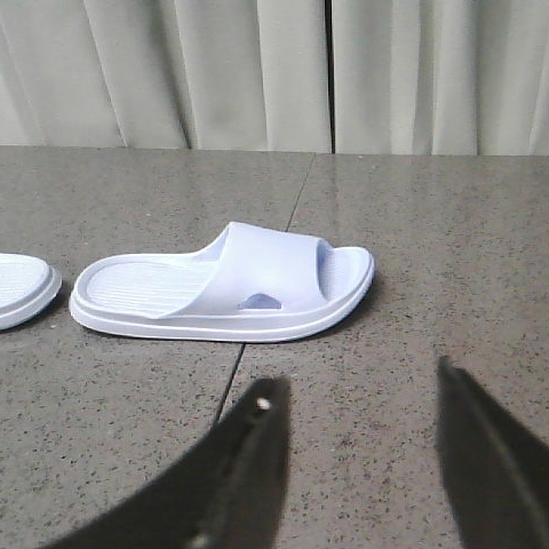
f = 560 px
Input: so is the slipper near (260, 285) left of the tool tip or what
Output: yes
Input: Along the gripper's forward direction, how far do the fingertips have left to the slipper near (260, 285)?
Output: roughly 28.8cm
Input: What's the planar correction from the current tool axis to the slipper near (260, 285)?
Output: 7.2cm to the left and 9.3cm down
